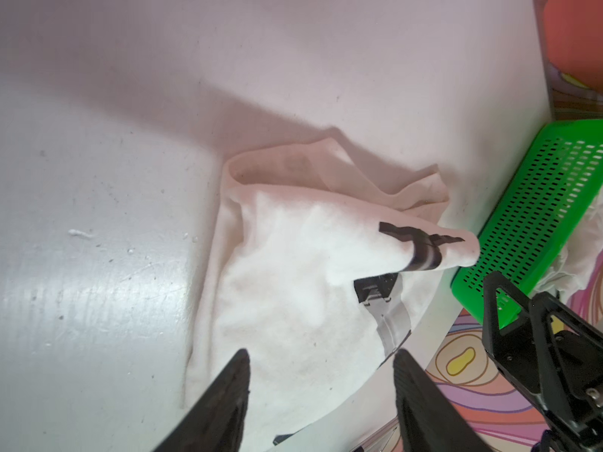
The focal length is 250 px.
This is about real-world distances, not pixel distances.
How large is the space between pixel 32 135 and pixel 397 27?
18.5 centimetres

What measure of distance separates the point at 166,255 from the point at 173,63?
0.084m

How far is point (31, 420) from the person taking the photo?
141mm

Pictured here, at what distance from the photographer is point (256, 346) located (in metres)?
0.173

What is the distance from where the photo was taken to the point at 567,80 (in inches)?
13.07

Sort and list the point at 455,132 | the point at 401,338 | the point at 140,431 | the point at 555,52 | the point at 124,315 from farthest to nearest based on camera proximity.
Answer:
1. the point at 555,52
2. the point at 401,338
3. the point at 455,132
4. the point at 140,431
5. the point at 124,315

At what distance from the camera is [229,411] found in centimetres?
7.6

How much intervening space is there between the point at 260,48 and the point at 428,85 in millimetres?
139

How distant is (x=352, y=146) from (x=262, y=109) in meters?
0.070

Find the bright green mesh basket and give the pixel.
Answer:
[546, 195]

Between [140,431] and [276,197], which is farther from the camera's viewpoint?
[140,431]

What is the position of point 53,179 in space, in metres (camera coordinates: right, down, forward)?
(-0.093, -0.016, 0.103)

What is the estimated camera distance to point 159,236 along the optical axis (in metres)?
0.132

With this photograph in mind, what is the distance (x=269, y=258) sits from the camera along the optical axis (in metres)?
0.143

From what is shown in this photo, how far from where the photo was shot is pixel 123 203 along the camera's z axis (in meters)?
0.118

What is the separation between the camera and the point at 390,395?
525 millimetres

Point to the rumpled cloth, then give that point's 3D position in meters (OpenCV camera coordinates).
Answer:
(291, 273), at (-0.005, 0.028, 0.159)

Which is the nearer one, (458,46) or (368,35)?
(368,35)

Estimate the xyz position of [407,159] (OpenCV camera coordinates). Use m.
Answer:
(0.093, -0.055, 0.213)
